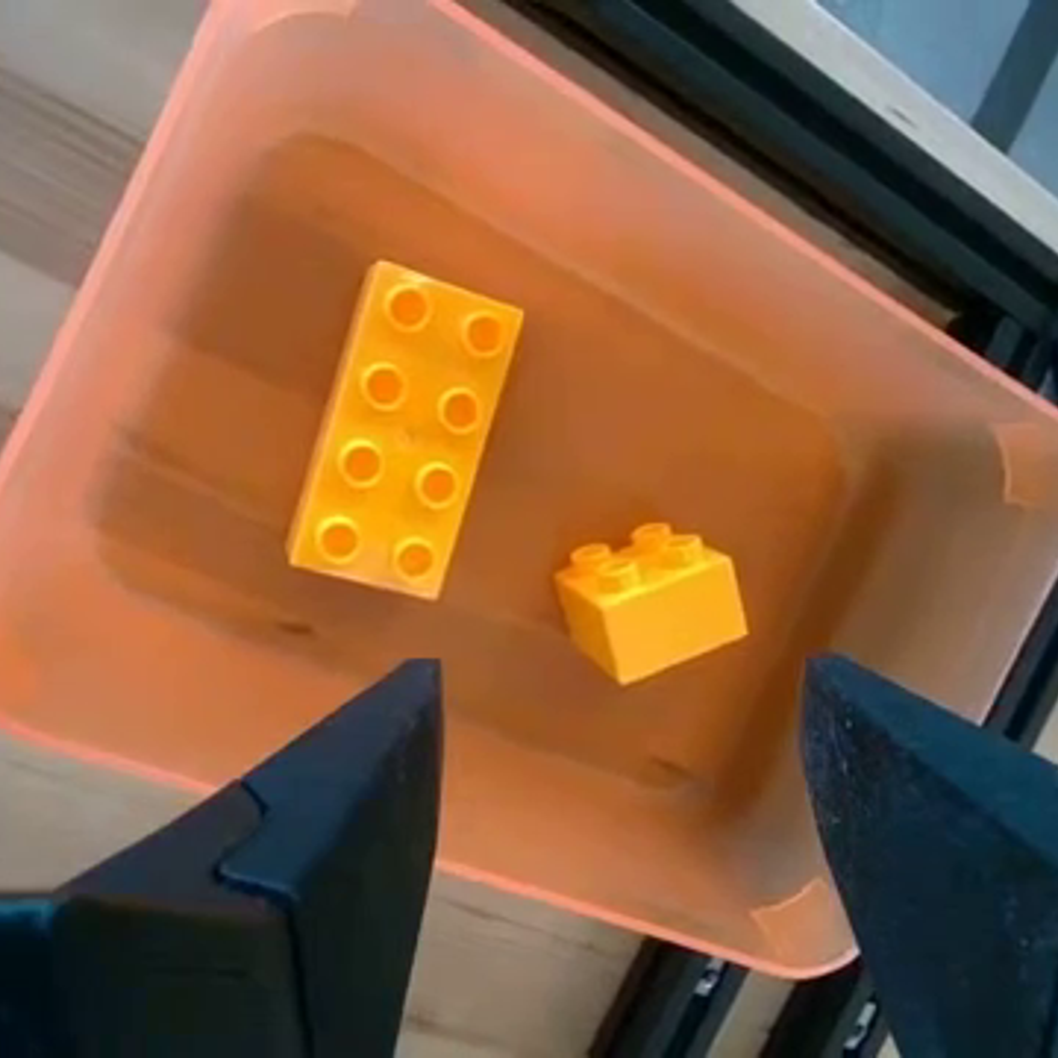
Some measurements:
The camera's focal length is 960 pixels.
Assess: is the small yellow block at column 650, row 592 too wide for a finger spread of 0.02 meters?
Yes

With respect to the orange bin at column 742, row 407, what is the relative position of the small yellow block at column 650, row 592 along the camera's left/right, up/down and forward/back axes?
Left 0.027 meters, down 0.045 meters and back 0.036 meters

